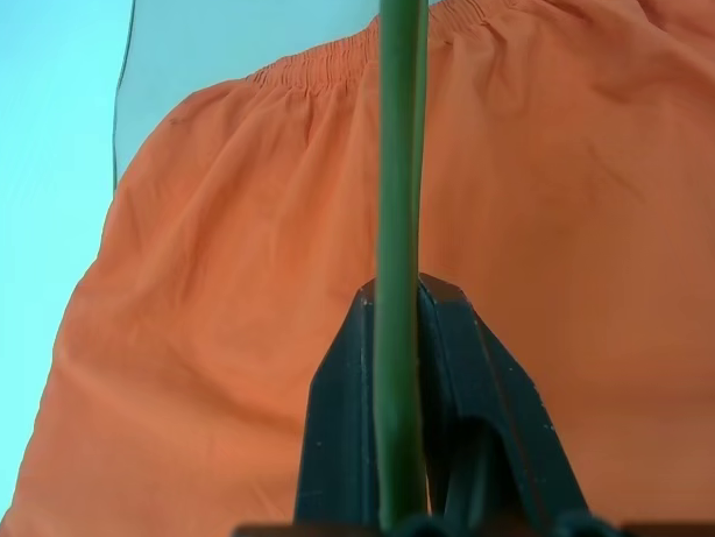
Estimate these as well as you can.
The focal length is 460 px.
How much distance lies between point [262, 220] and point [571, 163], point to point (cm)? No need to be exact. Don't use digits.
fifteen centimetres
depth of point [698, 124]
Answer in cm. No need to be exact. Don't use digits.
nineteen centimetres
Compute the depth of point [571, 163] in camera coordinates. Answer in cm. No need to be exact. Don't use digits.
twenty centimetres
